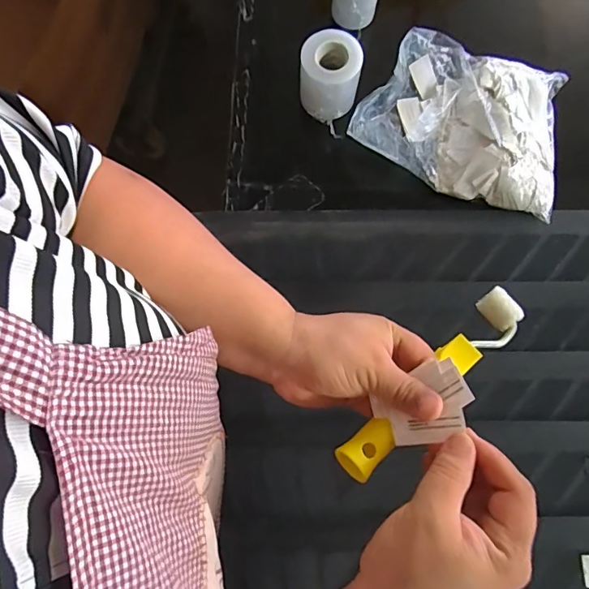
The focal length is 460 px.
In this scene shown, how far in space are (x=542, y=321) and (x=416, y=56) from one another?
320 millimetres

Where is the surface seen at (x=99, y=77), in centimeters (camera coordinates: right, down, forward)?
(-47.8, -53.2, 111.8)

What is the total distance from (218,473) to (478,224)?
0.368m

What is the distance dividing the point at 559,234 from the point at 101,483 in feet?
1.630

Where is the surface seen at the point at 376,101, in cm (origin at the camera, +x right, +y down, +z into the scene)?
(9.0, -21.0, 49.6)

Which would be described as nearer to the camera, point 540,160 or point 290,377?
point 290,377

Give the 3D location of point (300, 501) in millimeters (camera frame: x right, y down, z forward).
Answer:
(6, 190, 417)

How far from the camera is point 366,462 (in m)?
0.305

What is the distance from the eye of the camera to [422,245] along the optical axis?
0.490 meters

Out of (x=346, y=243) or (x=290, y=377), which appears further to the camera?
(x=346, y=243)

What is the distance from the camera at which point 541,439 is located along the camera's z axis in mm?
434

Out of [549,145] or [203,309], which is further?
[549,145]

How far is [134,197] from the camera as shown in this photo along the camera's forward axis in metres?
0.330

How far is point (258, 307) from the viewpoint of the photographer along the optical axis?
1.048 ft

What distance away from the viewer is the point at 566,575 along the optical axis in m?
0.404

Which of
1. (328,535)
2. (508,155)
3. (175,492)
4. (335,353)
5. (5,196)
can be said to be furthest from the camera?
(508,155)

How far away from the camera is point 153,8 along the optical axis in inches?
50.88

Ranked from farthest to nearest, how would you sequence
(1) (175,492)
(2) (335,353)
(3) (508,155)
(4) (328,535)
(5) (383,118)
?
(5) (383,118) → (3) (508,155) → (4) (328,535) → (2) (335,353) → (1) (175,492)

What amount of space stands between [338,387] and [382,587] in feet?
0.383

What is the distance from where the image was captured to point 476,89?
19.74 inches

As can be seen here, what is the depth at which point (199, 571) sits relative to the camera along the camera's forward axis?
0.849 ft

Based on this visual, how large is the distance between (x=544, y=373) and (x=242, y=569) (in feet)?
1.115

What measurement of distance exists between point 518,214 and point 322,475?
343 mm
